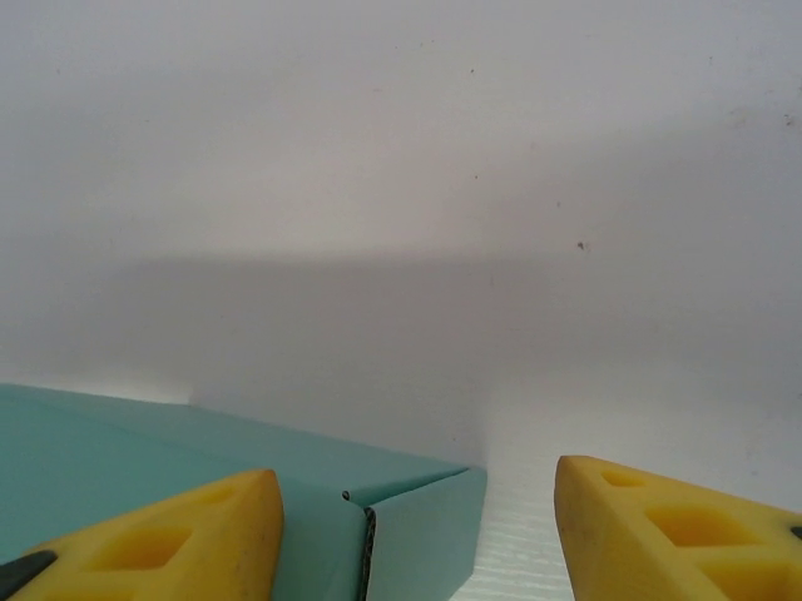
In the camera picture, the jaws need to travel toward the paper box at (382, 522) by going down.
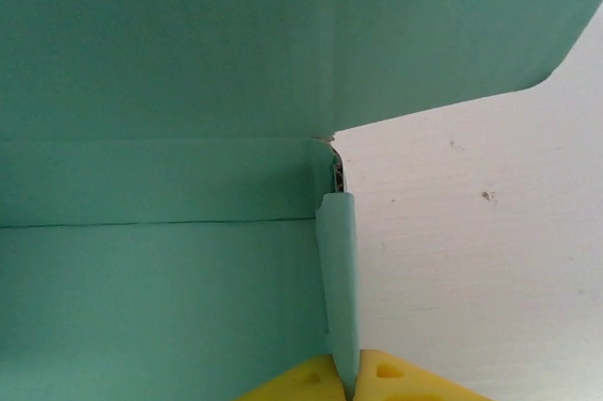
In the camera picture, the jaws need to travel toward the box at (176, 222) by going up.
